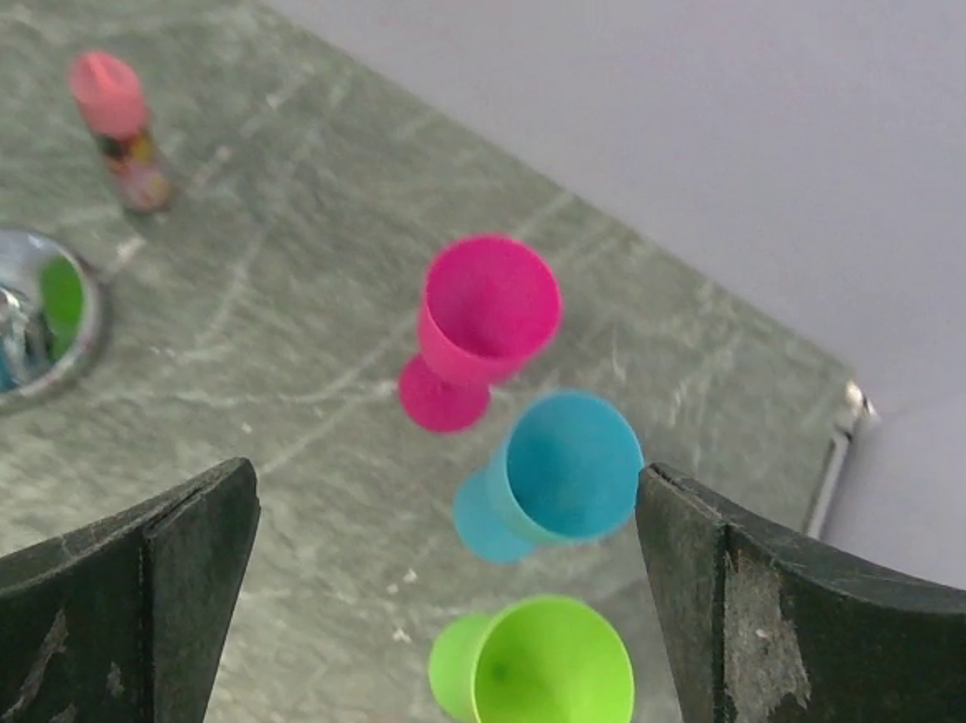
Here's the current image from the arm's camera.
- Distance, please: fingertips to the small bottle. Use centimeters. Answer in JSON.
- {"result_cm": 41.2}
